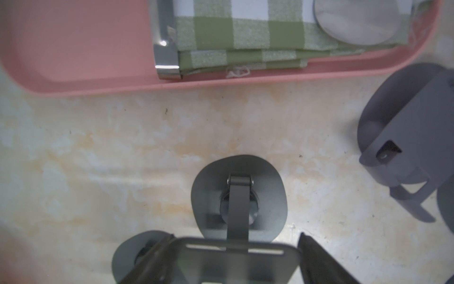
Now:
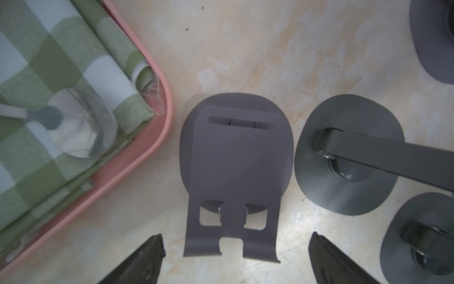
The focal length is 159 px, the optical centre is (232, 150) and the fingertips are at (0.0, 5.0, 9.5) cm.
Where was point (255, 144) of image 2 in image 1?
out of view
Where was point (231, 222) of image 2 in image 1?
[392, 172]
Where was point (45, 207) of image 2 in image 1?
[273, 56]
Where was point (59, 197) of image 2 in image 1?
[287, 56]
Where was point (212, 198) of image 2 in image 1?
[398, 143]
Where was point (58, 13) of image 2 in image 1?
out of view
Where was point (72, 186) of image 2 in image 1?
[299, 55]
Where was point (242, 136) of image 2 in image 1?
out of view
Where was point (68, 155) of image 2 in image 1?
[318, 27]
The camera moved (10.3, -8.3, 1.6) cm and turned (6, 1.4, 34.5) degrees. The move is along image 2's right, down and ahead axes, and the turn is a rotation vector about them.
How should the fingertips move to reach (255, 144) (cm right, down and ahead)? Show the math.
Same point in image 1: out of view, so can't triangulate
Depth: about 9.6 cm
Right of the camera = (x - centre x) * depth / focal length = (255 - 232) * 9.6 / 159 = 1.4 cm
Down from the camera = (y - centre y) * depth / focal length = (144 - 150) * 9.6 / 159 = -0.4 cm
Offset = (right, down, depth) - fingertips = (1.4, -0.4, 9.6) - (0.0, 5.0, 9.5) = (1.4, -5.4, 0.1) cm
If I closed now, would that point be between the fingertips? no
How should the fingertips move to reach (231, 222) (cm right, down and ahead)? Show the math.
Same point in image 1: (392, 172)
Lens distortion: small
Corrected for the turn = (392, 172) rotated by (-6, -1.4, -34.5) degrees = (373, 96)
Disparity in x = 373 - 231 = 142 px
Pixels from centre = 373 - 232 = 141 px
Depth = (focal length * move right - pixels from centre * move ahead) / disparity = (159 * 10.3 - 141 * 1.6) / 142 = (1637.7 - 225.6) / 142 = 1412.1 / 142 = 9.9 cm
Right of the camera: about -0.1 cm
Down from the camera: about 4.2 cm
Offset = (right, down, depth) - fingertips = (-0.1, 4.2, 9.9) - (0.0, 5.0, 9.5) = (-0.1, -0.8, 0.4) cm
If I closed now, would that point be between the fingertips? maybe
